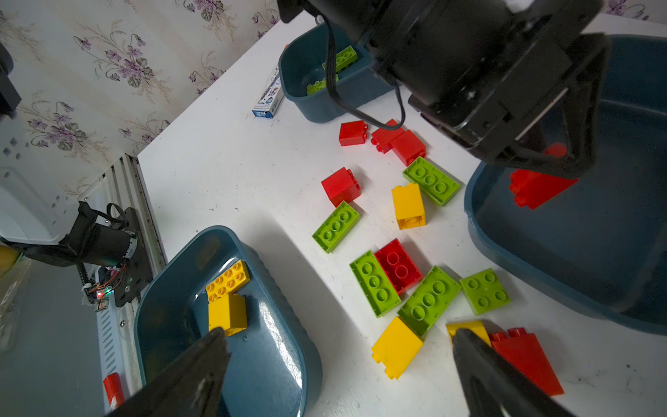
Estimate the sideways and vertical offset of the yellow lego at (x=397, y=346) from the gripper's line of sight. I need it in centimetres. Right: 5.7 cm, down: 11.8 cm
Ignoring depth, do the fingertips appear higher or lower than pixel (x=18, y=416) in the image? Higher
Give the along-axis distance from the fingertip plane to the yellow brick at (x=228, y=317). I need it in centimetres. 13.6 cm
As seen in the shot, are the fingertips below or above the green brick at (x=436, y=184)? Below
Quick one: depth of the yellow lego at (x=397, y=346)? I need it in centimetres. 21.6 cm
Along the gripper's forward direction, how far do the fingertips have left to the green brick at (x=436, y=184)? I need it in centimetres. 20.4 cm
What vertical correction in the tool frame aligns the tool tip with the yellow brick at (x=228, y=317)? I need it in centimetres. Down: 15.4 cm
